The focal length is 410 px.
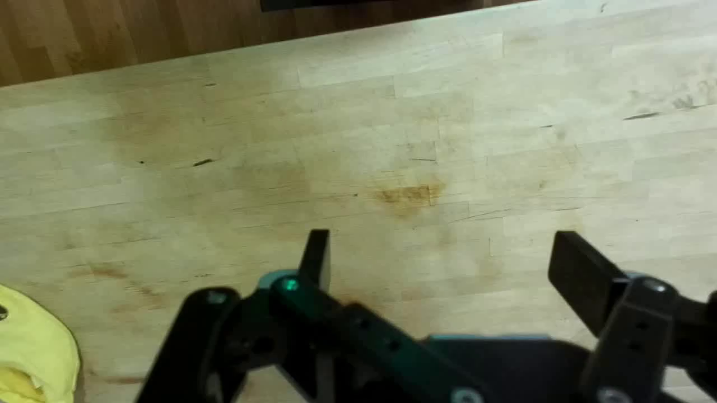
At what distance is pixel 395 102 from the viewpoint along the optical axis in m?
0.398

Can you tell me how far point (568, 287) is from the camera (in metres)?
0.147

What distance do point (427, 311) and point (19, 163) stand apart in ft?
1.593

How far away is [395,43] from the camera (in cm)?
37.9

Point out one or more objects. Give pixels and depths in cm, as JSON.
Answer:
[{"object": "pale wooden tabletop", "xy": [336, 139], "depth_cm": 41.6}]

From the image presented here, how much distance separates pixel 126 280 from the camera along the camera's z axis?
498 millimetres

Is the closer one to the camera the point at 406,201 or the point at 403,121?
the point at 403,121

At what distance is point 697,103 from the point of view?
1.246 feet

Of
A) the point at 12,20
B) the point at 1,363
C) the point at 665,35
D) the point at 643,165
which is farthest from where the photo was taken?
the point at 12,20

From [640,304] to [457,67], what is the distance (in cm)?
31.8

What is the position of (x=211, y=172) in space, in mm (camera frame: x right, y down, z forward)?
(-161, -33, 440)

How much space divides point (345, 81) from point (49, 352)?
1.603 feet

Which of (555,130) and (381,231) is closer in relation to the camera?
(555,130)

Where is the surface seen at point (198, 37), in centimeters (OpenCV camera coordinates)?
(-44.8, -45.6, 112.7)

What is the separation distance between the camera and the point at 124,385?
56.0cm

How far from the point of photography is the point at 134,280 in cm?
49.7

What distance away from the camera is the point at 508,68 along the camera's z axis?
0.380 m

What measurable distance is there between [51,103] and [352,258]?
13.91 inches
